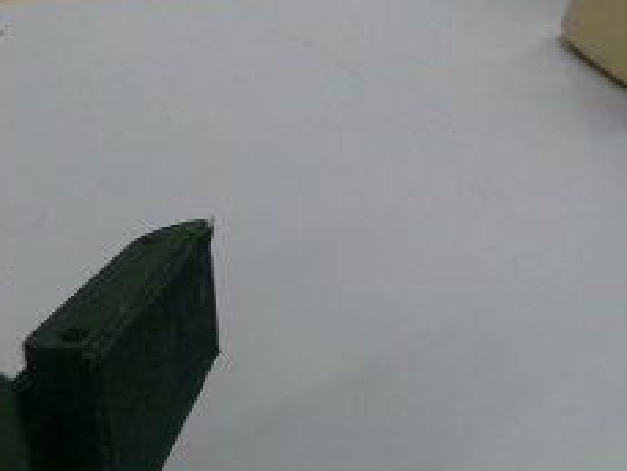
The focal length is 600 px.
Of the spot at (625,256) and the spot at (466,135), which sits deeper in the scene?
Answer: The spot at (466,135).
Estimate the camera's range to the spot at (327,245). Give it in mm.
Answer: 238 mm.
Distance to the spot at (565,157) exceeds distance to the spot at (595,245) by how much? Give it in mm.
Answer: 42 mm.
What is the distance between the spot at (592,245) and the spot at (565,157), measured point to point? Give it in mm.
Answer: 61 mm.
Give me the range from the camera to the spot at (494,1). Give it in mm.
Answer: 411 mm.
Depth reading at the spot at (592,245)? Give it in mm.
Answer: 246 mm.
